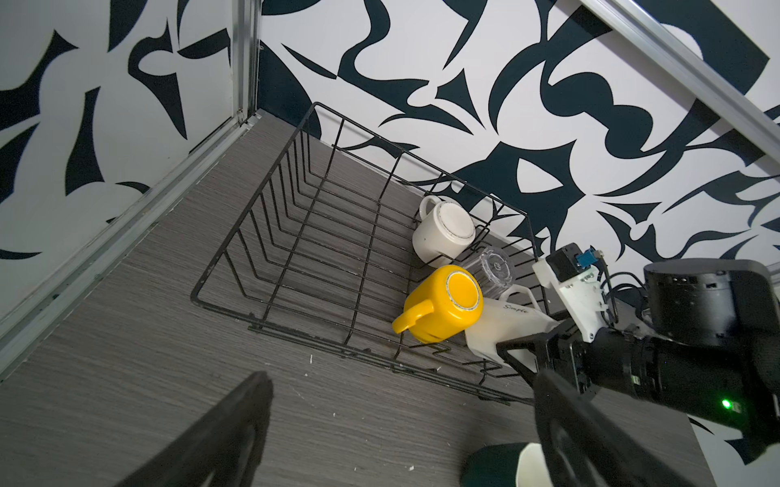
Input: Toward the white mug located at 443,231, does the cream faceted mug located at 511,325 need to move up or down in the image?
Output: up
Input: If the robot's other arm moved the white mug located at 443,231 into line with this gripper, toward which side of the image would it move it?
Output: left
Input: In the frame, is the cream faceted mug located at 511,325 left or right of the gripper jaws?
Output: right
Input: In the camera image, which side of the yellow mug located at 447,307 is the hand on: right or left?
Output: left
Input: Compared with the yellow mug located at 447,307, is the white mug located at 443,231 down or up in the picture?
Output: up
